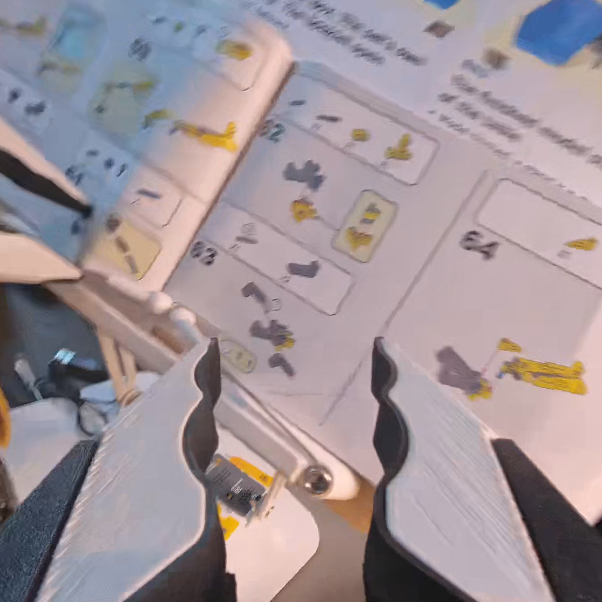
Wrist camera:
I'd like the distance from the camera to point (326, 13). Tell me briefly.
Depth: 20.6 cm.
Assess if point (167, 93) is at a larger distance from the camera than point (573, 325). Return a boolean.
True
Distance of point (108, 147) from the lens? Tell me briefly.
20.5 cm, roughly.
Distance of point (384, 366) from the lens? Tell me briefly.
Approximately 12.2 cm.
